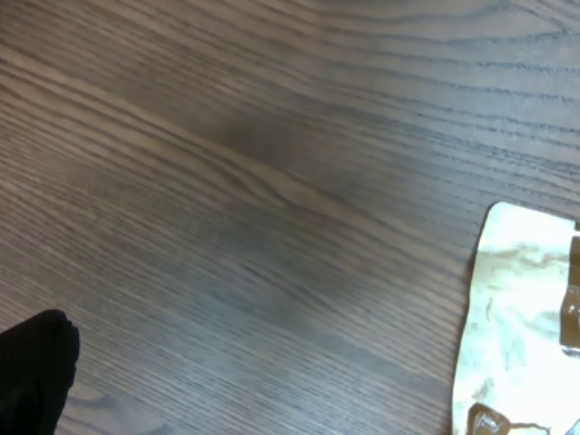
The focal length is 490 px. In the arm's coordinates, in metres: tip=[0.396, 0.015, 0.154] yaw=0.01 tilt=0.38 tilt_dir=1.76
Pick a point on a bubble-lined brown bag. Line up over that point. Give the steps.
Bubble-lined brown bag: pixel (564, 271)
Where the gripper would land: (344, 207)
Error right in the picture ≈ 0.114 m
Error up in the picture ≈ -0.031 m
Picture right, in the arm's axes = (cos(yaw), sin(yaw)) = (cos(0.01), sin(0.01)) = (1.000, 0.010)
Picture up, in the arm's axes = (-sin(yaw), cos(yaw)) = (-0.010, 1.000)
Move = error right × picture right + error up × picture up = 0.114 × (1.000, 0.010) + (-0.031) × (-0.010, 1.000) = (0.114, -0.030) m
Goal = tip + move = (0.396, 0.015) + (0.114, -0.030) = (0.510, -0.015) m
Distance to move = √(0.114² + (-0.030)²) = 0.118 m
Lined up before the move (within 0.02 m)? 0.118 ≥ 0.02, so no
